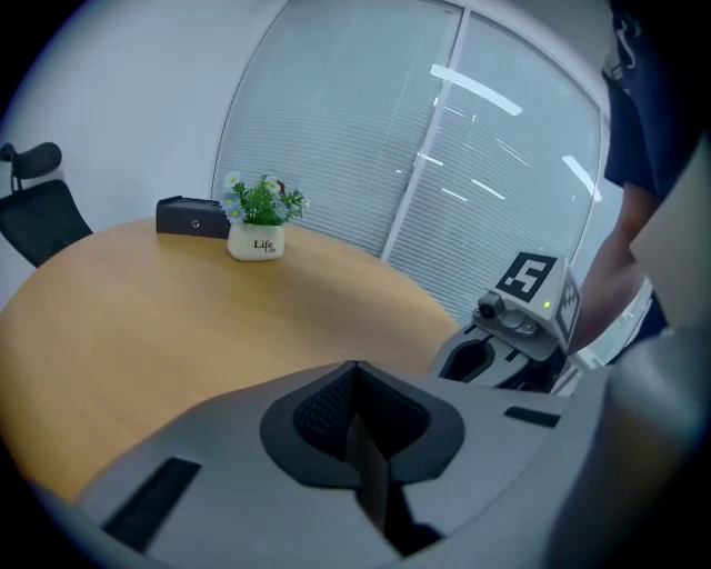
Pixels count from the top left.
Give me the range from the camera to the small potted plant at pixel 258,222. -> 299 millimeters.
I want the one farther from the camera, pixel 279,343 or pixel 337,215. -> Pixel 337,215.
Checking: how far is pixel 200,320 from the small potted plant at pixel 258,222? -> 215 millimeters.
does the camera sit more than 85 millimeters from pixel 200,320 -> Yes.
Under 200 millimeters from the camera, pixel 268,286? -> No.
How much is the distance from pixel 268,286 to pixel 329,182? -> 647 millimeters.
